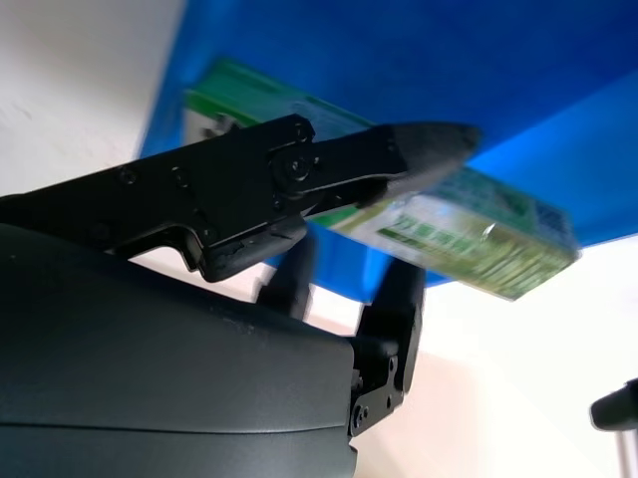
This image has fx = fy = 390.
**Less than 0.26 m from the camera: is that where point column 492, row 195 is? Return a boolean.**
true

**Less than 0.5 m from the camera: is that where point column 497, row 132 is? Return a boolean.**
true

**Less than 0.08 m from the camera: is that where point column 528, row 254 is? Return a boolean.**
false

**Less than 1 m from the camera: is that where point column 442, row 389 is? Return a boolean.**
true

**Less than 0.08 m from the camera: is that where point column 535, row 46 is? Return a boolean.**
false

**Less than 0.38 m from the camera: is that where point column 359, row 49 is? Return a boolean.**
true

